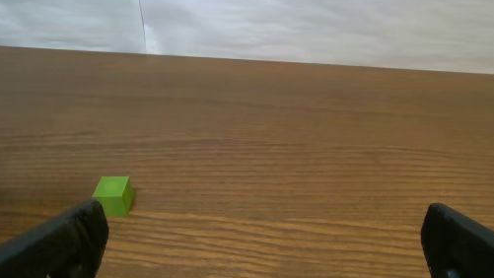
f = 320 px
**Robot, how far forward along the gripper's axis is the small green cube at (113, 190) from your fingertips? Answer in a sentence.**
The fingertips would come level with the small green cube at (113, 190) after a forward move of 153 mm.

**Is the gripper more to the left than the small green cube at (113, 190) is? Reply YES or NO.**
NO

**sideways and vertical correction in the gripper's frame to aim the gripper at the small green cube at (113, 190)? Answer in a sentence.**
It's 139 mm to the left and 122 mm down in the gripper's frame.

